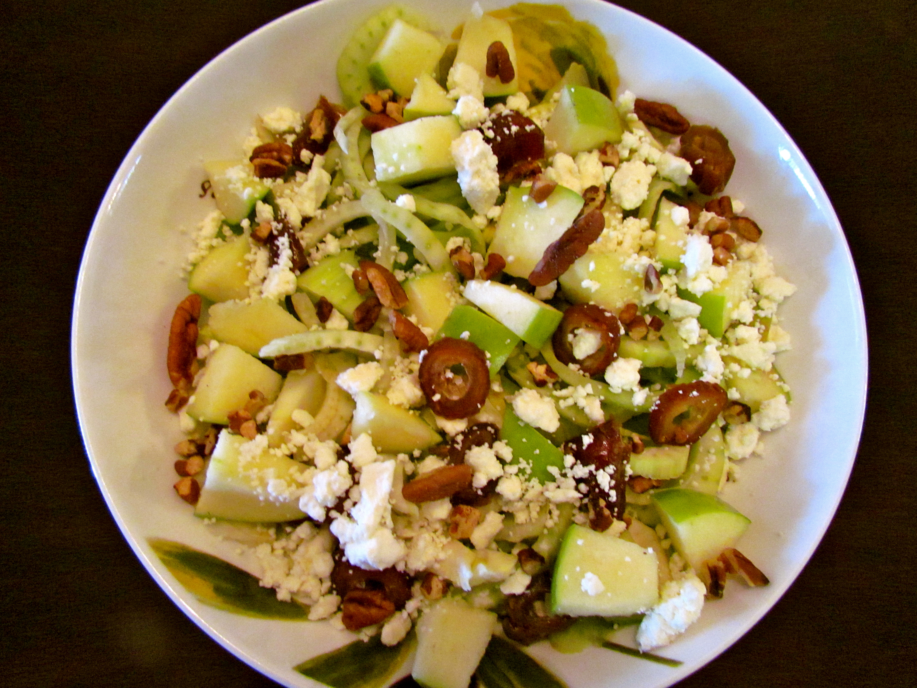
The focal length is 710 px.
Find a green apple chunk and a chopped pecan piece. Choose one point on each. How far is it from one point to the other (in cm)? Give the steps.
Green apple chunk: pixel (249, 484), depth ~ 19.7 cm
Chopped pecan piece: pixel (568, 248), depth ~ 20.3 cm
Difference across the image ~ 11.2 cm
Depth difference = 20.3 - 19.7 = 0.6 cm
Straight-line distance = sqrt(difference across the image**2 + depth difference**2) = sqrt(11.2**2 + 0.6**2) = 11.2 cm
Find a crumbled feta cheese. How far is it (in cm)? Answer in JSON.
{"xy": [476, 171], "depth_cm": 20.8}
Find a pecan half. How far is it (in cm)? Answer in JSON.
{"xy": [183, 345], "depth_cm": 21.6}
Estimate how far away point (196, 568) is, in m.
0.204
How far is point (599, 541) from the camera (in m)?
0.201
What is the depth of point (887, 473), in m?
0.256
